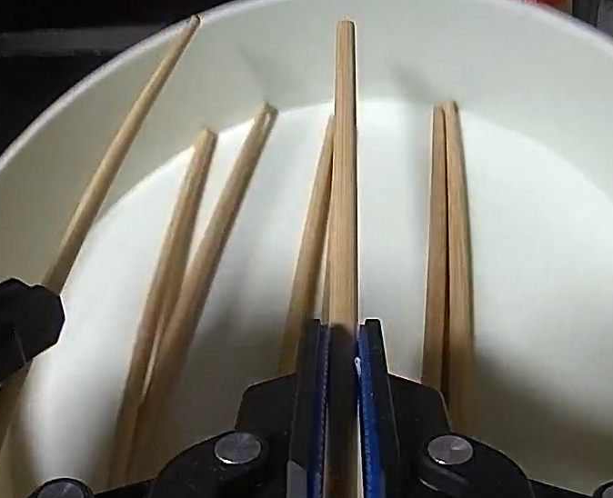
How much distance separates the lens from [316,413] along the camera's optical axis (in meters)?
0.092

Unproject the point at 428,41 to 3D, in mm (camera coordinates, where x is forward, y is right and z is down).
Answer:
(205, 47, -81)

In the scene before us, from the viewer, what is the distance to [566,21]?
162mm

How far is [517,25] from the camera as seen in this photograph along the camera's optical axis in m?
0.176

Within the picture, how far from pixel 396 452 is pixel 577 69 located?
14.6cm

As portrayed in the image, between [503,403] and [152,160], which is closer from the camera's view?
[503,403]

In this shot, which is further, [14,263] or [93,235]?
[93,235]

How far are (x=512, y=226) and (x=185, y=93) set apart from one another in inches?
5.91

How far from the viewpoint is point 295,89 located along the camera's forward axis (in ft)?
0.795

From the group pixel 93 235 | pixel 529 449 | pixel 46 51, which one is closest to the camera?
pixel 529 449

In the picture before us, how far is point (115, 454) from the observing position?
18.6cm

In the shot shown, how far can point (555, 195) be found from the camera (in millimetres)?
194

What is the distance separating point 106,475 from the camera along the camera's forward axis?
18.9 cm

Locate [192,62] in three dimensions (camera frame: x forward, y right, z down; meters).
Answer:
(0.230, -0.050, -0.080)

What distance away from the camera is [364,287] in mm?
199

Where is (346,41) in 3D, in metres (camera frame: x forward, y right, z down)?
(0.185, 0.014, -0.072)

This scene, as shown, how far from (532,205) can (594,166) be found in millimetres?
28

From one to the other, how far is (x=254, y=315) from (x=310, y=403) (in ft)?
0.371

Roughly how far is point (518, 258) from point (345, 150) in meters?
0.075

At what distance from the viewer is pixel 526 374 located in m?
0.167

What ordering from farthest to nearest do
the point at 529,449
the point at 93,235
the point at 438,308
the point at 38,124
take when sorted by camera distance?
the point at 93,235
the point at 38,124
the point at 438,308
the point at 529,449

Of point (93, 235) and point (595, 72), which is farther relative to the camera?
point (93, 235)

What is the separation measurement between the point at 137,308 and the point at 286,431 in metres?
0.150
